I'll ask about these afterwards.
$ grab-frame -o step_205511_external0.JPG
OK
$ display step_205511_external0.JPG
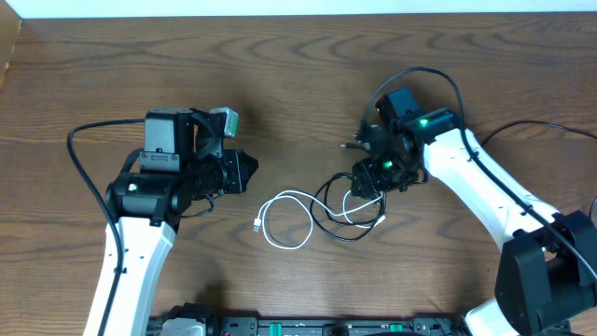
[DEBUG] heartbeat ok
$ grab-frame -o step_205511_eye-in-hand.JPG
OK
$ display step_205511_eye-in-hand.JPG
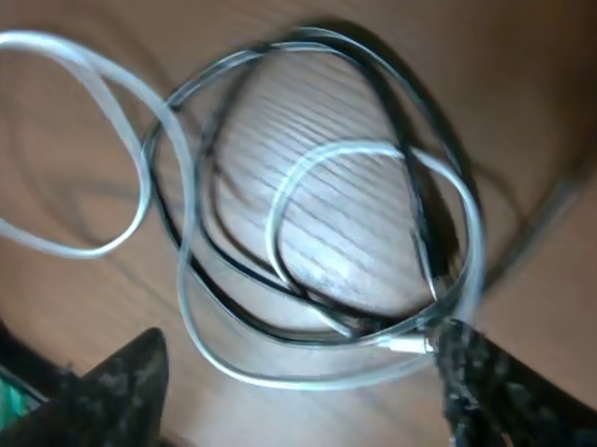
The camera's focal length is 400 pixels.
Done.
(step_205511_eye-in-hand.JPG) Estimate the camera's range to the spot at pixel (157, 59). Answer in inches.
7.0 in
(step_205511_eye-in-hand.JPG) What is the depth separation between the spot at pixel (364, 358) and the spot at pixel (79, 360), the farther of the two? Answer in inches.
3.8 in
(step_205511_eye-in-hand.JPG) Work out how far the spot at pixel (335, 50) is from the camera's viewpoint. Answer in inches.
5.9 in
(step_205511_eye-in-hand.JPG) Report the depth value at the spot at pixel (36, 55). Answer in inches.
7.9 in
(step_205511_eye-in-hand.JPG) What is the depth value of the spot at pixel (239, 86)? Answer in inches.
6.7 in
